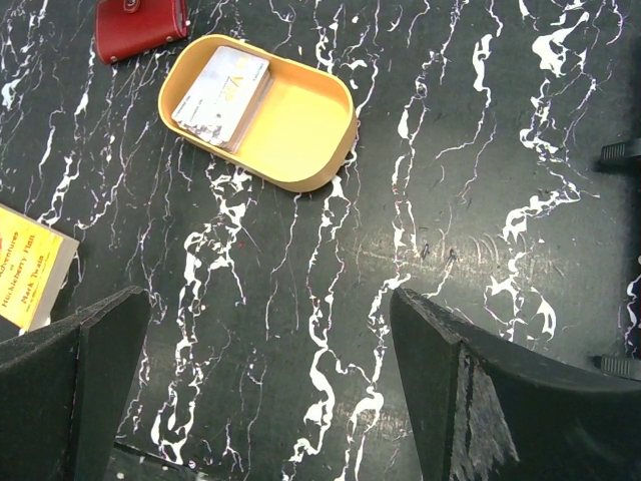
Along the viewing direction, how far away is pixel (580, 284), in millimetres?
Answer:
Maybe 338 mm.
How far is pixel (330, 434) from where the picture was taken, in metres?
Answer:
Approximately 0.362 m.
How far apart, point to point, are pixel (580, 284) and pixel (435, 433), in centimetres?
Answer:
approx 28.4 cm
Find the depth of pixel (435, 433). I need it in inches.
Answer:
About 4.3 in from the camera.
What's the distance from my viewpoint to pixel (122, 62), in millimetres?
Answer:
Looks like 485 mm.
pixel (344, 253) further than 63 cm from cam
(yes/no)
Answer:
No.
